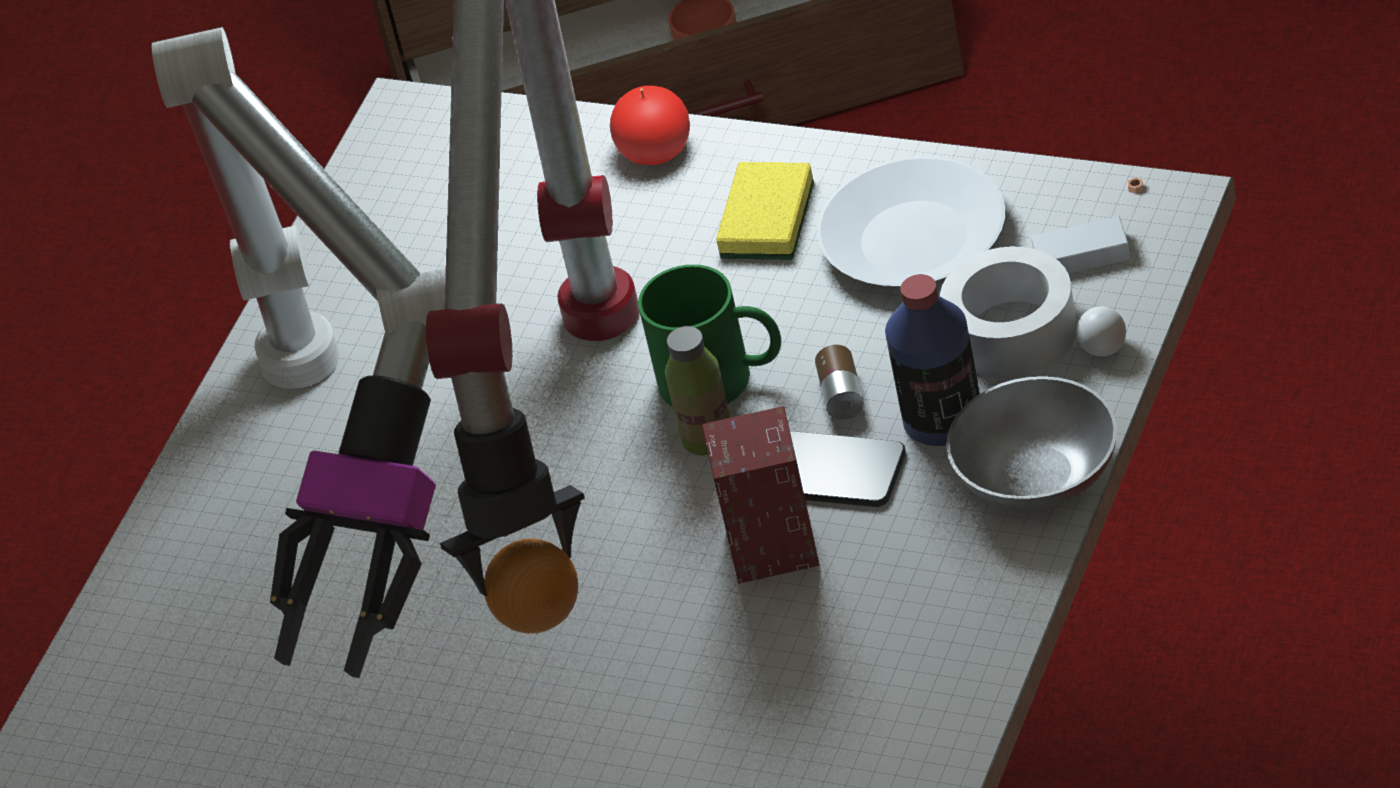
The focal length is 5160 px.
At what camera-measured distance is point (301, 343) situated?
4.56m

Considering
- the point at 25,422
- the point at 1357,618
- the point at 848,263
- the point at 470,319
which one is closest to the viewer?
the point at 470,319

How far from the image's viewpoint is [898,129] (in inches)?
224.86

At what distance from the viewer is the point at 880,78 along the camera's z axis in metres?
5.72

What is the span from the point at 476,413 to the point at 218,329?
1.74 m

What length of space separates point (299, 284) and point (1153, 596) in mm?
1068

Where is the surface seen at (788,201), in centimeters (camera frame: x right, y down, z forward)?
(7.9, -17.2, 461.0)

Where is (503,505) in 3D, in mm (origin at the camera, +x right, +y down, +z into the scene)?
(-152, 86, 3989)

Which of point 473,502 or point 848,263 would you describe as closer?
point 473,502

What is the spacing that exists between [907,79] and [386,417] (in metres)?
1.67

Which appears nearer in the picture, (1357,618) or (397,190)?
(397,190)

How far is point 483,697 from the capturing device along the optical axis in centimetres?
427.2

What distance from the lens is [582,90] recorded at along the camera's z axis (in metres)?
5.63

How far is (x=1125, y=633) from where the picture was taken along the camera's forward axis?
5.12 metres

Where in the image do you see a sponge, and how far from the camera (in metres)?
(765, 210), 4.607 metres

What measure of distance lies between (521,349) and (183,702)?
47.1 centimetres

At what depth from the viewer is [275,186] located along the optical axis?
4.22 meters

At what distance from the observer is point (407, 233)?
15.430 ft
